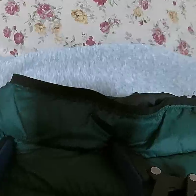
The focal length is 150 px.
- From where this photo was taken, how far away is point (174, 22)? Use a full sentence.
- The distance from the camera to point (174, 22) is 22.9 centimetres.
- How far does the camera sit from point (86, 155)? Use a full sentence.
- Point (86, 155) appears at a camera distance of 10.6 centimetres.
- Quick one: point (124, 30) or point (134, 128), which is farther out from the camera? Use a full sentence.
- Ranking point (134, 128) and point (124, 30) by depth, the farther comes out as point (124, 30).
